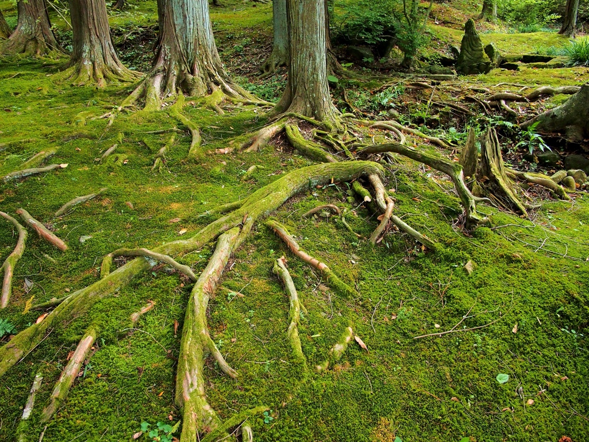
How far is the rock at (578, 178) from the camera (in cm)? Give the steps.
Edge pixels: (569, 169), (585, 183)
Physical size ≈ 36.4 cm
Apparent size = √((585 - 569)² + (183 - 169)²) = 21 px
Focal length ≈ 360 px
Depth = focal length × physical size / apparent size = 360 × 36.4 / 21 = 624.0 cm
